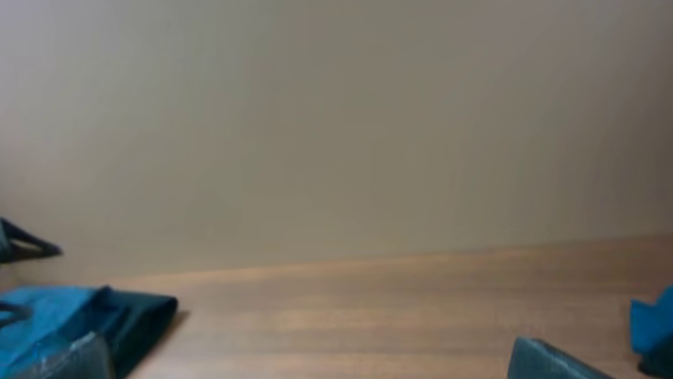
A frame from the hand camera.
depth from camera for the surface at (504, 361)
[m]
0.497
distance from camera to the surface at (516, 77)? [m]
0.582
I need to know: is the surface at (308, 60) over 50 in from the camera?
nope
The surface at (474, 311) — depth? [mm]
582
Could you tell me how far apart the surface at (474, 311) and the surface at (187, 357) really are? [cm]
43.3
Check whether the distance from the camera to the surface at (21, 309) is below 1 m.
yep
